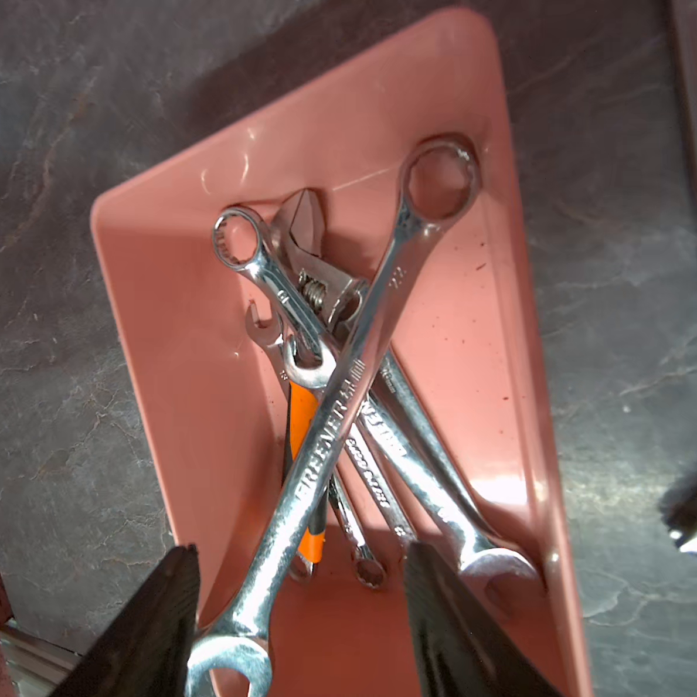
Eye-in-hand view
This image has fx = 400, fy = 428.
Q1. Does the hand's line of travel pass the long combination wrench seen at 349,389 at a distance of 0.05 m or less? (Y/N)
A1. Y

